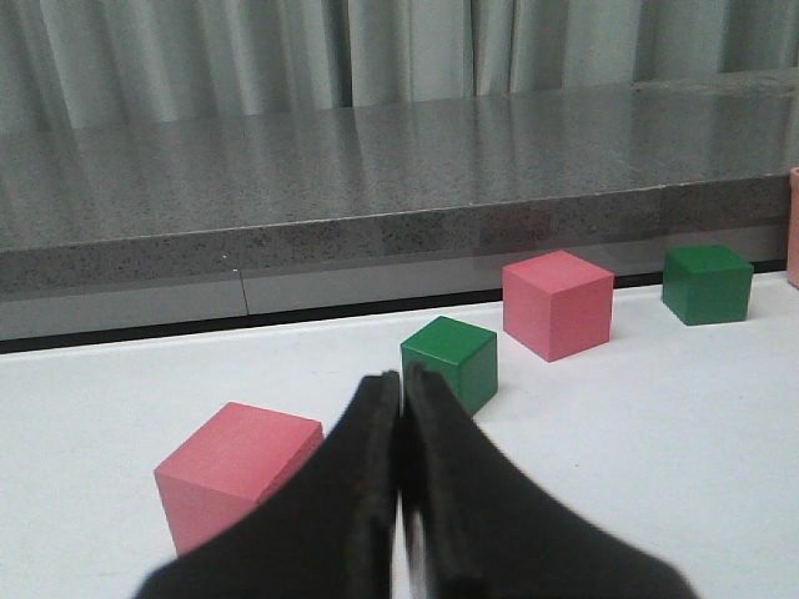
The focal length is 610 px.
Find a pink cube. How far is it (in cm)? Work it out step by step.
Location: (556, 293)
Edge pixels: (503, 306), (611, 306)
Size in the image = 611 − 503 = 108 px
Physical size ≈ 8.2 cm
Depth = focal length × physical size ÷ size in the image = 610 × 8.2 ÷ 108 = 46.3 cm
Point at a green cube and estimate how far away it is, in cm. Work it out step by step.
Location: (453, 348)
Edge pixels: (419, 331), (497, 382)
Size in the image = √((497 − 419)² + (382 − 331)²) = 93 px
Physical size ≈ 6.6 cm
Depth = focal length × physical size ÷ size in the image = 610 × 6.6 ÷ 93 = 43.3 cm
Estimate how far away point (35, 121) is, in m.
1.116
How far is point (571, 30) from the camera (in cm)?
114.3
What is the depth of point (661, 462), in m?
0.364
